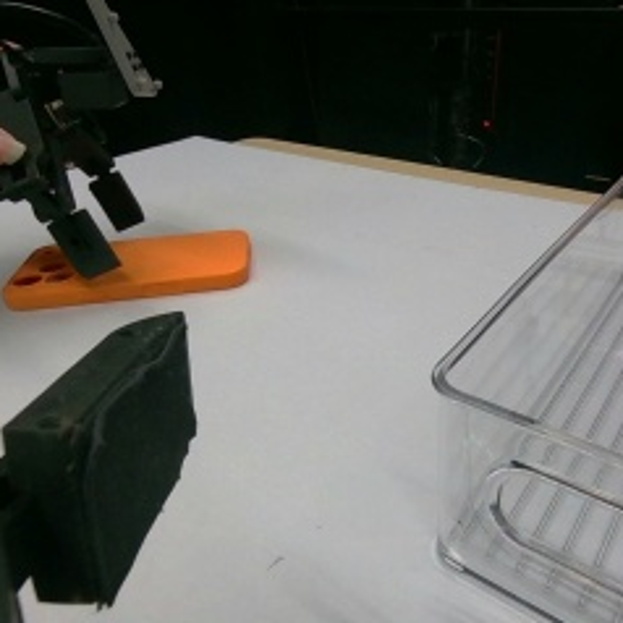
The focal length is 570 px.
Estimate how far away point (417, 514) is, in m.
0.20
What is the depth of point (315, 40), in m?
1.65
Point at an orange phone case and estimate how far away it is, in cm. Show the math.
Position in the image: (174, 263)
Edges: (9, 281), (249, 257)
Apparent size = √((249 - 9)² + (281 - 257)²) = 241 px
Actual size ≈ 15.1 cm
Depth = focal length × actual size / apparent size = 570 × 15.1 / 241 = 35.7 cm
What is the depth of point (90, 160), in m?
0.39
